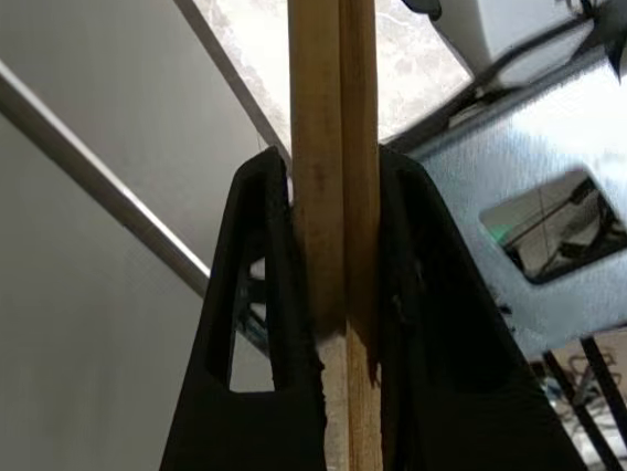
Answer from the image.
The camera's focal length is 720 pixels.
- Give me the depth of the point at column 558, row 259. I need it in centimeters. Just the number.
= 35.8
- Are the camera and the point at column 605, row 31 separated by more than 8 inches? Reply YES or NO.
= YES.
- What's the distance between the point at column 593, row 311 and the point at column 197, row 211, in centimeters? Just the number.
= 35.8
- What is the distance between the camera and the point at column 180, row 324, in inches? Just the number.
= 20.5
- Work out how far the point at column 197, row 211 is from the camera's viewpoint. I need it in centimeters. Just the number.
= 63.0
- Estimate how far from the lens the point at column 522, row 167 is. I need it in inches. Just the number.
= 12.7
